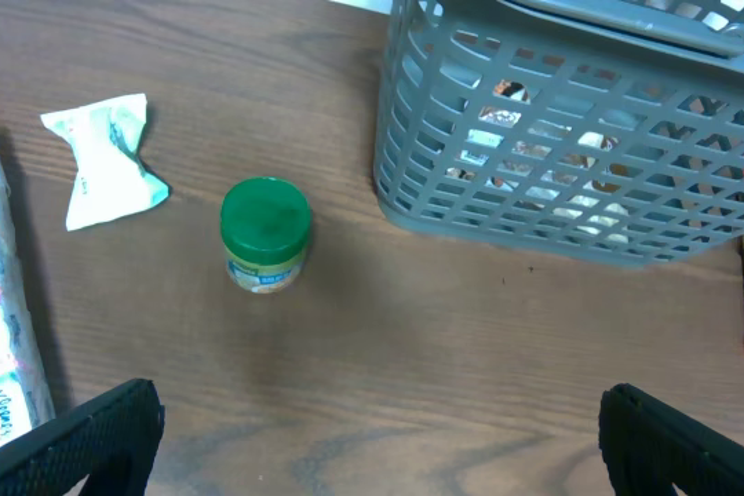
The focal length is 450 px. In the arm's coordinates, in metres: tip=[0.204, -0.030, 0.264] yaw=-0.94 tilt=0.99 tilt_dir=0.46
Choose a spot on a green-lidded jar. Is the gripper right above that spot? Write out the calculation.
Green-lidded jar: pixel (263, 212)
Going straight down, the gripper lands at: (286, 473)
Offset right in the image: about -0.040 m
Offset up in the image: about 0.169 m
Image right, in the arm's axes = (cos(yaw), sin(yaw)) = (cos(-0.94), sin(-0.94)) = (0.590, -0.808)
Image up, in the arm's axes = (-sin(yaw), cos(yaw)) = (0.808, 0.590)
Move = offset right * image right + offset up * image up = -0.040 * (0.590, -0.808) + 0.169 * (0.808, 0.590) = (0.113, 0.132) m
Goal = tip + move = (0.204, -0.030) + (0.113, 0.132) = (0.317, 0.102) m
Distance to move = sqrt(0.113^2 + 0.132^2) = 0.174 m
Lined up (within 0.02 m)? 0.174 >= 0.02, so no
